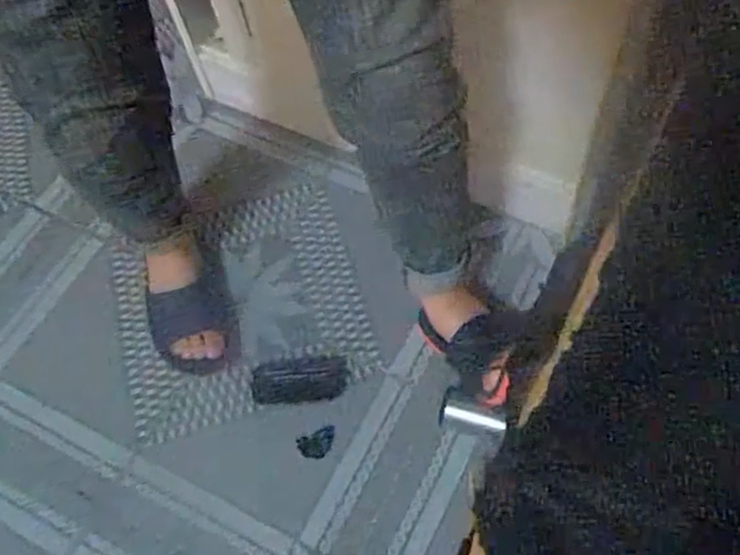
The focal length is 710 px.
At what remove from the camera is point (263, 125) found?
42.31 inches

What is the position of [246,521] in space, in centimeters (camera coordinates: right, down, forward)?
(-14.4, 28.6, 83.8)

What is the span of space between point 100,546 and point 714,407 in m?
0.70

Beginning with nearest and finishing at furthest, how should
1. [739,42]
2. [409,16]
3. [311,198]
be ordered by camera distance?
[739,42], [409,16], [311,198]

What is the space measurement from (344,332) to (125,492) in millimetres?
327

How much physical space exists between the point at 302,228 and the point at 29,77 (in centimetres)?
54.3

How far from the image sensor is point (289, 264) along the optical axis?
986 millimetres

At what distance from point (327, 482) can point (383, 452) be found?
76 millimetres

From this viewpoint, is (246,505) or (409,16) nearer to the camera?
(409,16)

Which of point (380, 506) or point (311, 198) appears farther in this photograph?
point (311, 198)

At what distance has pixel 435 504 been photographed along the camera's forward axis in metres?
0.82

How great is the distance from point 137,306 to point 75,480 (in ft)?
0.76

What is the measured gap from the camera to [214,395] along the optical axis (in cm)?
90.3

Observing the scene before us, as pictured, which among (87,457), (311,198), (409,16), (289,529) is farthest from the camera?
(311,198)

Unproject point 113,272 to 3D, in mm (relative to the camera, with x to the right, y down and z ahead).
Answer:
(-357, -8, 1014)

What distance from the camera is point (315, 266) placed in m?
0.98

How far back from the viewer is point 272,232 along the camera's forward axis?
1007 mm

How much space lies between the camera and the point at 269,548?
0.82 m

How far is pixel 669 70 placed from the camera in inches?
14.77

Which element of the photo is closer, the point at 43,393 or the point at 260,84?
the point at 43,393

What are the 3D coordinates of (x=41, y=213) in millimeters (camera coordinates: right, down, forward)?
(-469, -92, 1046)

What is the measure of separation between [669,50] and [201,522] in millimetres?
720

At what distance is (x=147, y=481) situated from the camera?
0.88 meters
